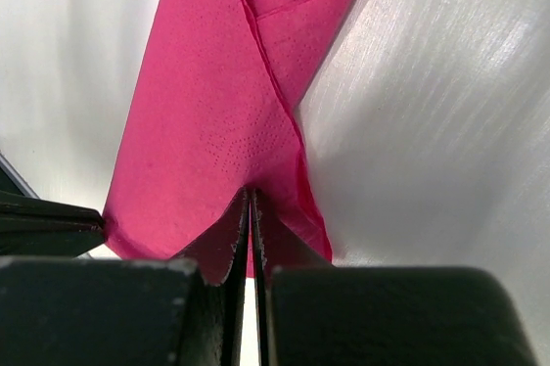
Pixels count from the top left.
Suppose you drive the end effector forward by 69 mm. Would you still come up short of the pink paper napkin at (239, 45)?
No
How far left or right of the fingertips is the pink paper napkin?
Maybe 3 mm left.
